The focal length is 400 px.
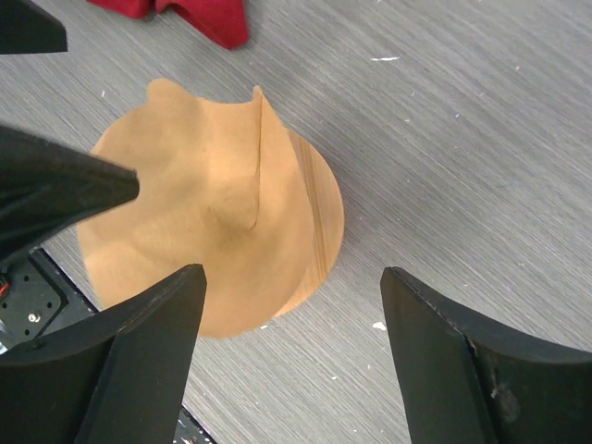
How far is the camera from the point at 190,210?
0.592 ft

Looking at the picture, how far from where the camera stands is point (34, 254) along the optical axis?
431 millimetres

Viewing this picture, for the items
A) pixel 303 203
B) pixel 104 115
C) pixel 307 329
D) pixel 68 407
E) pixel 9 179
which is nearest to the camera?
pixel 68 407

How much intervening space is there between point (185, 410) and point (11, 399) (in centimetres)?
38.0

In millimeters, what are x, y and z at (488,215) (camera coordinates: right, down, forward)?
(165, -5, 340)

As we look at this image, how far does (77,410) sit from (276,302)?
9.8cm

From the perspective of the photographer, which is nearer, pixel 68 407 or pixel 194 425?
pixel 68 407

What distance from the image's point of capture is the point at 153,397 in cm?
10.0

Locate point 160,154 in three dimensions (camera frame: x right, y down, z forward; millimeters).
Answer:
(-59, -29, 174)

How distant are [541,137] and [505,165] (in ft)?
0.120

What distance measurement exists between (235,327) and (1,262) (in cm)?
8.4

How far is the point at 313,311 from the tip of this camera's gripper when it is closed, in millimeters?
227

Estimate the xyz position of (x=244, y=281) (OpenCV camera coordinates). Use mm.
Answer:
(-22, 25, 170)

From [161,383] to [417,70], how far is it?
34.1 centimetres

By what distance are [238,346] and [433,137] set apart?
26.3cm

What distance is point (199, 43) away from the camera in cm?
40.1

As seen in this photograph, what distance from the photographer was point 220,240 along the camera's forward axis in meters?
0.181

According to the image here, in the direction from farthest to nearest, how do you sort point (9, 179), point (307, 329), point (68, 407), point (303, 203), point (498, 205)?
point (307, 329) > point (498, 205) > point (303, 203) > point (9, 179) > point (68, 407)

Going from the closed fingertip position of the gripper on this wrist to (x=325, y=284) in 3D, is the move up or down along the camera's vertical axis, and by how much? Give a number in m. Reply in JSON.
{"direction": "down", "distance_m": 0.037}

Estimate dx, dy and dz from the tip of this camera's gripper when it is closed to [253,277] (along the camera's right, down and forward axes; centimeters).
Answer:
(-1.6, 0.3, 2.0)

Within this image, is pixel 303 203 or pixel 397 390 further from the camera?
pixel 397 390

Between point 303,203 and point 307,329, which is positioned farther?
point 307,329

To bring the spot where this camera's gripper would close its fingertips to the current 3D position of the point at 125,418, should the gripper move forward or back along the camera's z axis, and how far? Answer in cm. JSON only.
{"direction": "back", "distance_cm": 6.5}

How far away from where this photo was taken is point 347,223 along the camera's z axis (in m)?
0.363

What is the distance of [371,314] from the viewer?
0.356 m

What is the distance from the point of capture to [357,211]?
0.362 metres

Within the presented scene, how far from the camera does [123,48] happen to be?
419 mm
